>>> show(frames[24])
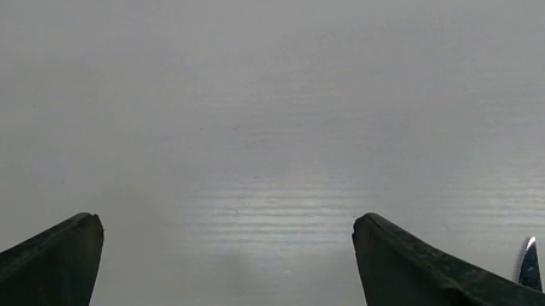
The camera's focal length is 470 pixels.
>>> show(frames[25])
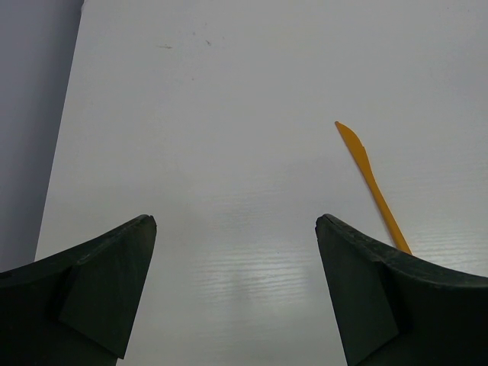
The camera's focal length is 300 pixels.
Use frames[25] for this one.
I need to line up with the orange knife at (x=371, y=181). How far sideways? 12.0 centimeters to the right
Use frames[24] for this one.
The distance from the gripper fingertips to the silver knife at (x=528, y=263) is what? 16.8 centimeters
